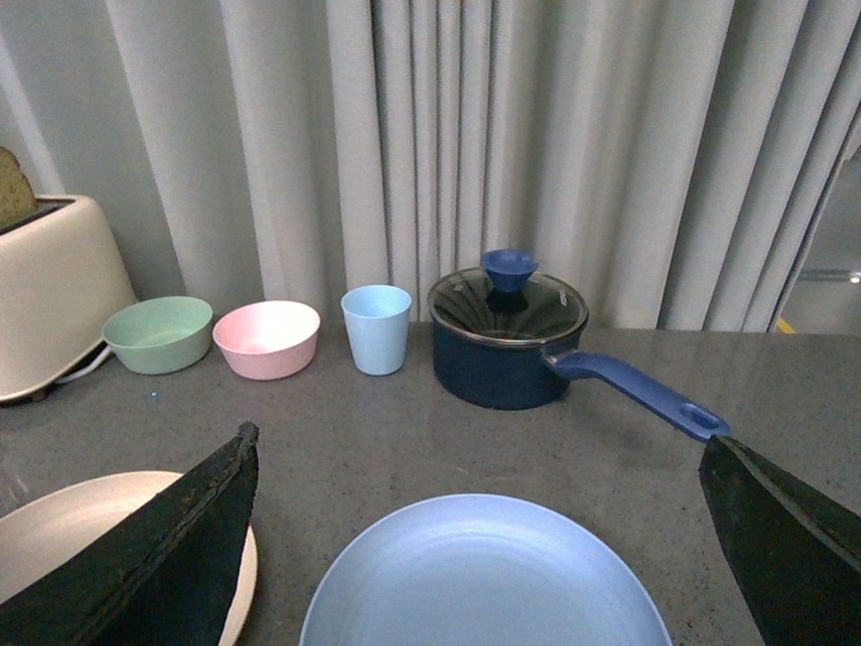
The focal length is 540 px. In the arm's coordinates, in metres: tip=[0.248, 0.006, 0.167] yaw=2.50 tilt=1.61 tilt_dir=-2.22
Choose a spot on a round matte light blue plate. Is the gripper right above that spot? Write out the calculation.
Round matte light blue plate: pixel (483, 572)
Spot straight below the gripper: below the image
Gap right in the image ≈ 0.022 m
Gap up in the image ≈ 0.179 m
Image right, in the arm's axes = (cos(yaw), sin(yaw)) = (cos(2.50), sin(2.50)) = (-0.801, 0.598)
Image up, in the arm's axes = (-sin(yaw), cos(yaw)) = (-0.598, -0.801)
Move = gap right * image right + gap up * image up = 0.022 * (-0.801, 0.598) + 0.179 * (-0.598, -0.801) = (-0.125, -0.130) m
Target = tip + move = (0.248, 0.006) + (-0.125, -0.130) = (0.123, -0.124) m
Length of the move = sqrt((-0.125)^2 + (-0.130)^2) = 0.180 m
Lined up (within 0.02 m)? 0.180 >= 0.02, so no
